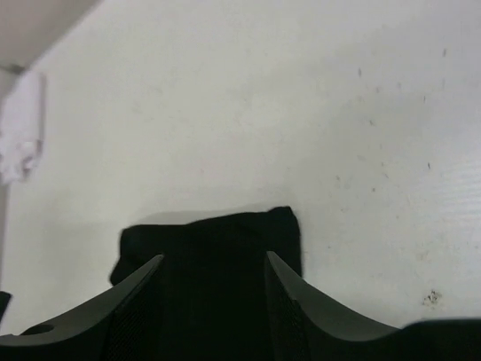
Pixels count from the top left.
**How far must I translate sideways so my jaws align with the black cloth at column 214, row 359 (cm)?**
0.6 cm left

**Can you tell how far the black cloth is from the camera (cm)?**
30.2 cm

